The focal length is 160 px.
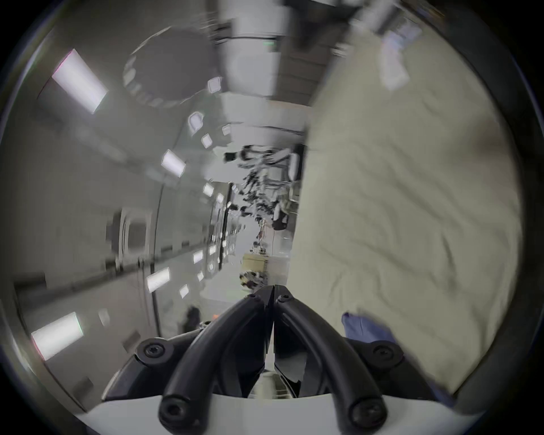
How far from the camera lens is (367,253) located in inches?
12.66

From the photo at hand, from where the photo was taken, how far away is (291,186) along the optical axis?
1.695 meters

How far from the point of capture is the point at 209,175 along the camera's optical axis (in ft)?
20.325

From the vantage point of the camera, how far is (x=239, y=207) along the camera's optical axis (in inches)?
160.92

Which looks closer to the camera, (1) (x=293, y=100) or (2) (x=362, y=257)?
(2) (x=362, y=257)

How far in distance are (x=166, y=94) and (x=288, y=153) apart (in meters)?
2.150

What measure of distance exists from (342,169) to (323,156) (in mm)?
242

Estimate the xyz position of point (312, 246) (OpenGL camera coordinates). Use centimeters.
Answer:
(18.6, -13.1, -72.5)

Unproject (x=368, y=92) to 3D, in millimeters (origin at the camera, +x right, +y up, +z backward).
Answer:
(300, 393, -340)

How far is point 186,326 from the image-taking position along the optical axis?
195.64 inches

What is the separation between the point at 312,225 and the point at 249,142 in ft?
13.341

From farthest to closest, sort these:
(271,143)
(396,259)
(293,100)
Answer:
(271,143), (293,100), (396,259)

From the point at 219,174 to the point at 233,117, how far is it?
11.420 feet

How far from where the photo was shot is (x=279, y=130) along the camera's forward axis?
3397 millimetres

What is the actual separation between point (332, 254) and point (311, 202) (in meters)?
0.404

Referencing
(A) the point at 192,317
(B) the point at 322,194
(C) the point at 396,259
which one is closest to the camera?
(C) the point at 396,259

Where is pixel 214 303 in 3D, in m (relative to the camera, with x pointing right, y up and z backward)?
(-2.724, -4.054, -6.618)

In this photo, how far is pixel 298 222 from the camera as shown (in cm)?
109.1

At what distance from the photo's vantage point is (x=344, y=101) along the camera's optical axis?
1.654 feet

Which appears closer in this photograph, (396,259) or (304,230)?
(396,259)

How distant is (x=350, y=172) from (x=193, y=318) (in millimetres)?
7990

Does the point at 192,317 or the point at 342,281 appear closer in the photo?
the point at 342,281

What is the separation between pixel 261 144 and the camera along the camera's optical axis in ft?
13.907
